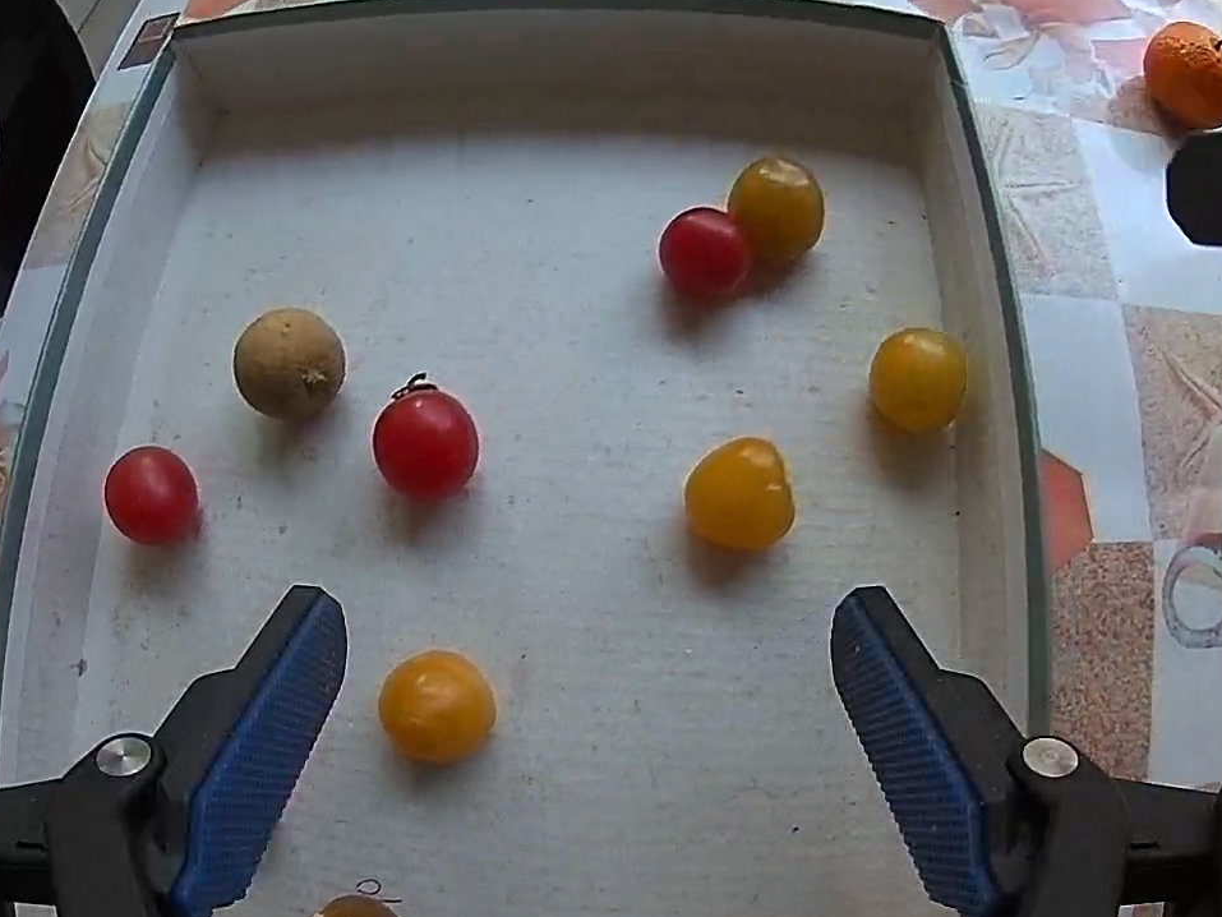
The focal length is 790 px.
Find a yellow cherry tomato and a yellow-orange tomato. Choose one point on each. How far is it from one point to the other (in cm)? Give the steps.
Yellow cherry tomato: pixel (739, 497), depth ≈ 14.5 cm
Yellow-orange tomato: pixel (434, 705), depth ≈ 13.4 cm
Difference across the image ≈ 6.8 cm
Depth difference = 14.5 - 13.4 = 1.1 cm
Straight-line distance = sqrt(difference across the image^2 + depth difference^2) = sqrt(6.8^2 + 1.1^2) = 6.9 cm
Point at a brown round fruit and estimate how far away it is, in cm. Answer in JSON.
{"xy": [285, 359], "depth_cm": 15.3}
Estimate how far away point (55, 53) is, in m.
0.399
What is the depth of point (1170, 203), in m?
0.103
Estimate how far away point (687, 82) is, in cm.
19.6
